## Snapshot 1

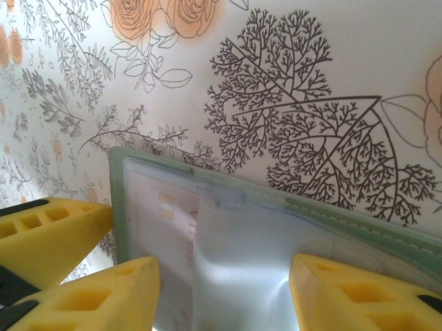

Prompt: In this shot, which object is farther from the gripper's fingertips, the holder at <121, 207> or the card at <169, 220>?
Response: The holder

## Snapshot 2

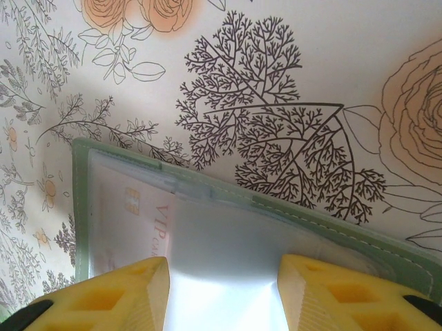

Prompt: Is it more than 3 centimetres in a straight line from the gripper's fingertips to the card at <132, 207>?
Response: Yes

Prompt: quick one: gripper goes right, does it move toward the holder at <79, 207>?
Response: No

